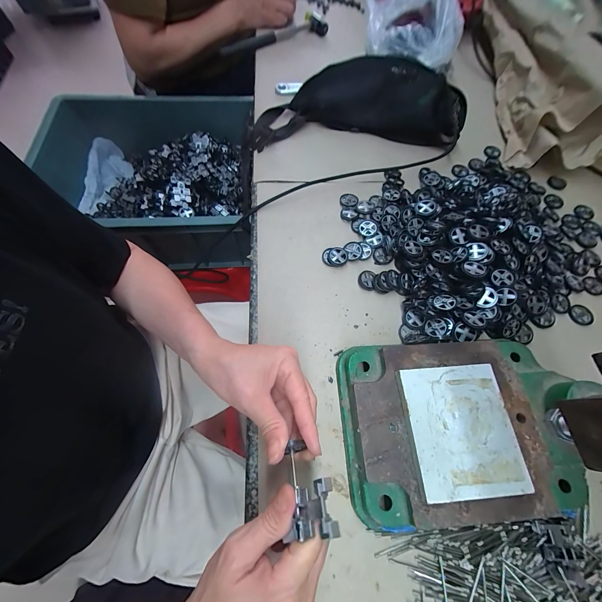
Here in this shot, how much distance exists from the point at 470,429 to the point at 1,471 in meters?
0.39

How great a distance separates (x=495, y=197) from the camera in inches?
14.89

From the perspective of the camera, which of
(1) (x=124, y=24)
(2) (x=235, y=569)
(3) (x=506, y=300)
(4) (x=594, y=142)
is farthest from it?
(1) (x=124, y=24)

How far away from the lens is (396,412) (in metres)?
0.25

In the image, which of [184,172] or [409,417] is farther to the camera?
[184,172]

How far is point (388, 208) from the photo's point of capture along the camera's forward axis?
0.38 metres

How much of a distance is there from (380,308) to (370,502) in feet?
0.66

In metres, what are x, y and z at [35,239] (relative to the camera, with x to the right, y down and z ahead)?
(-0.211, -0.049, 0.212)

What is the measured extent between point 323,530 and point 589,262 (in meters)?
0.48

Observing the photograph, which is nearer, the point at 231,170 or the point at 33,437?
the point at 33,437

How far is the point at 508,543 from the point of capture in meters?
0.24

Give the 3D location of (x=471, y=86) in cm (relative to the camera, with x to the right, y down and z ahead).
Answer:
(35.9, -45.1, 55.9)

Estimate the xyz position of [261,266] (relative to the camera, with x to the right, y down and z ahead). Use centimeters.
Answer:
(-5.3, -4.6, 35.5)

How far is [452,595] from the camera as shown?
228mm

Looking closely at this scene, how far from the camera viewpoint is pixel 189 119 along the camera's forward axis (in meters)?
0.63

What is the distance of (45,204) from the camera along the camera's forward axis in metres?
0.22

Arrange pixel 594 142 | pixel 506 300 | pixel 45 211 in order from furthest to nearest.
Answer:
pixel 594 142, pixel 506 300, pixel 45 211

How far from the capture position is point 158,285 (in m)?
0.31

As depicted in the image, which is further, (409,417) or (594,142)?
(594,142)

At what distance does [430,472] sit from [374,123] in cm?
50.7

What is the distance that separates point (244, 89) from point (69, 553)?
0.81 m

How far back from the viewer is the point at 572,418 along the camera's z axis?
13.6 cm

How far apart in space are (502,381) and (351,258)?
0.707 feet
